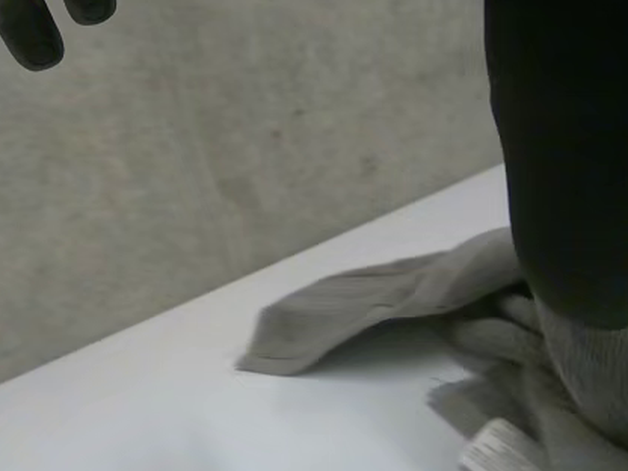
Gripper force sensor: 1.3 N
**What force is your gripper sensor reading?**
1.3 N

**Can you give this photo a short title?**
Grey cloth on a white surface

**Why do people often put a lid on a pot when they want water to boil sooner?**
The lid traps heat and steam, so the water heats up faster.

**Estimate the real-world distance between the point at <503, 462> and point <293, 326>.**
222 mm.

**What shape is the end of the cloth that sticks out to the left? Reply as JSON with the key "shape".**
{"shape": "tapered flap"}

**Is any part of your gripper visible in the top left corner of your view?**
Yes, two dark rounded tips poke into the top left corner.

